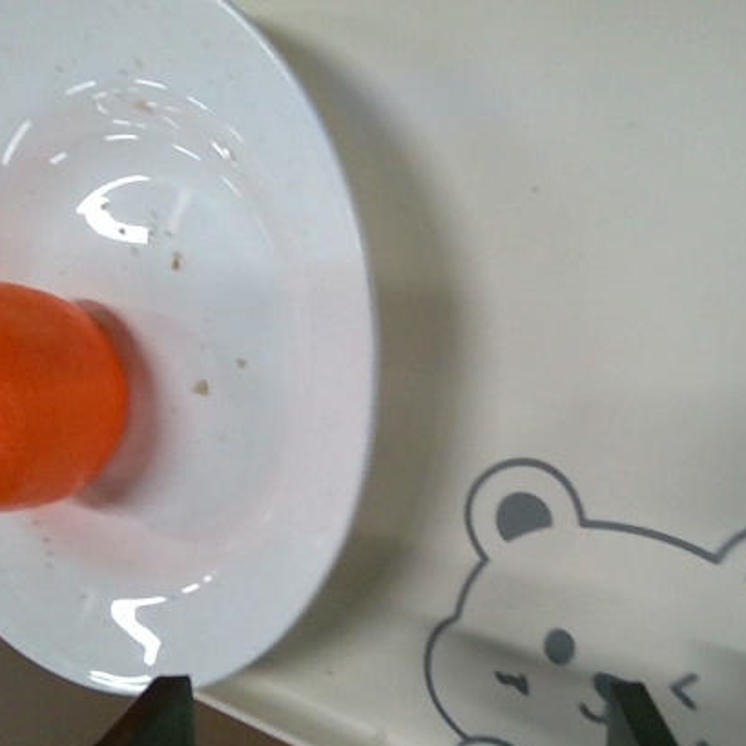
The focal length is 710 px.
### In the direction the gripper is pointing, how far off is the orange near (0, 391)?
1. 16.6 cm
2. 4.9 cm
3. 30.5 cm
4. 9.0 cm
2. 4.9 cm

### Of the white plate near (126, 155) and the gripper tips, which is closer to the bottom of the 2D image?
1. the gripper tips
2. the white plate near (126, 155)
1. the gripper tips

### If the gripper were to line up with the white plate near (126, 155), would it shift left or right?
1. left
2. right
1. left

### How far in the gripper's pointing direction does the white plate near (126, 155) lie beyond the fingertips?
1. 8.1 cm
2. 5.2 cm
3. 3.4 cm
1. 8.1 cm

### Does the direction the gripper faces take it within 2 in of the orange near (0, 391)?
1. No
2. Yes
1. No

